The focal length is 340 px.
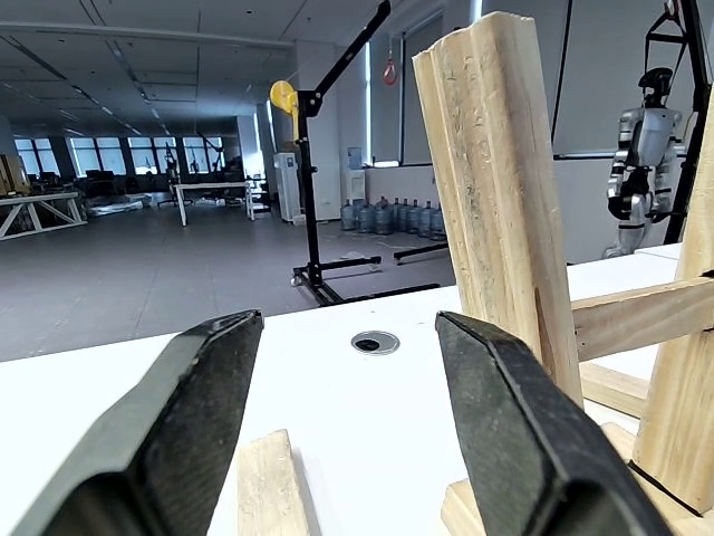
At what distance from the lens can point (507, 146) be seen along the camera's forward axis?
0.102 metres

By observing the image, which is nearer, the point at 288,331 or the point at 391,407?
the point at 391,407

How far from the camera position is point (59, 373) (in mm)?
354

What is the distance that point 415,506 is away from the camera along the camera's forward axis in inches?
8.29

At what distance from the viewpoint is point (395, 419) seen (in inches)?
11.10

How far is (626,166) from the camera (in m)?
1.470

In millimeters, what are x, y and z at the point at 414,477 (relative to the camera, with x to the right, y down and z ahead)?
(39, 125, 230)

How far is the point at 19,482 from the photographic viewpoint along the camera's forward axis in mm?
229

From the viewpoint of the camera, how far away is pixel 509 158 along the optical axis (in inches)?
4.06

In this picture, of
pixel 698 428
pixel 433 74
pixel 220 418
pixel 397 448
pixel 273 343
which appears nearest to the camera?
pixel 220 418

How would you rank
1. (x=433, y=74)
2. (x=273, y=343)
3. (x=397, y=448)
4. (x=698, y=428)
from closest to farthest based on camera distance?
(x=433, y=74) < (x=698, y=428) < (x=397, y=448) < (x=273, y=343)

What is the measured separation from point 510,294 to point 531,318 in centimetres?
1.1

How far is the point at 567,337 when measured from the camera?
0.394 ft

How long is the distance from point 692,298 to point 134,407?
0.687ft

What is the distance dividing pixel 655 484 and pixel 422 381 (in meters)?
0.176

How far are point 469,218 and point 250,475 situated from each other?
194 mm

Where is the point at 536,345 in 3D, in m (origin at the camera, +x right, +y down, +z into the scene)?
(0.063, 0.019, 0.119)

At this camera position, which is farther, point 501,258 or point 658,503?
point 658,503

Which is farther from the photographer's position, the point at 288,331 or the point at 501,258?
the point at 288,331

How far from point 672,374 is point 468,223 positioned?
5.81 inches

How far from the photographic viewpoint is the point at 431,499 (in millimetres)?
214

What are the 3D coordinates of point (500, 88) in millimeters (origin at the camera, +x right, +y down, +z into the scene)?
(41, -58, 97)

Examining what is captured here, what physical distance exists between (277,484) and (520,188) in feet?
0.655
